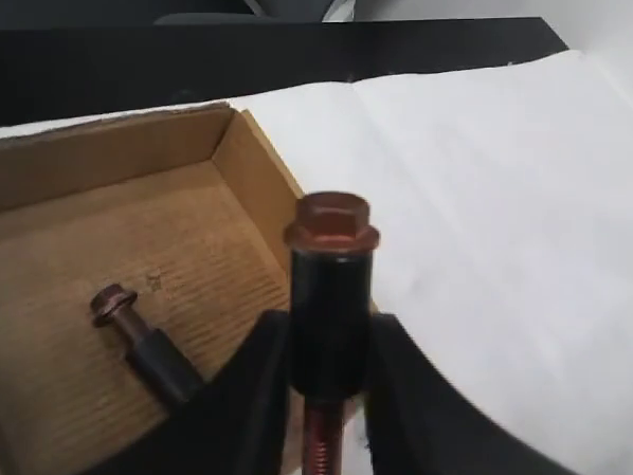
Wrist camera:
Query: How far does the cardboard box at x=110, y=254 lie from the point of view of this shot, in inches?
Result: about 9.7 inches
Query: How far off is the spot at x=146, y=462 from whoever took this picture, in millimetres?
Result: about 64 millimetres
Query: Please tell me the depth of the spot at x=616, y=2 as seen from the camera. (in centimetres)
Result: about 57.8 centimetres
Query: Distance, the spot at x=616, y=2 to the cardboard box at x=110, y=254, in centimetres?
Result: about 61.0 centimetres
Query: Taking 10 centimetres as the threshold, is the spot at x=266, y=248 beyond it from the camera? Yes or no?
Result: yes
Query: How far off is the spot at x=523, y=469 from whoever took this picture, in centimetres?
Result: about 6.4 centimetres
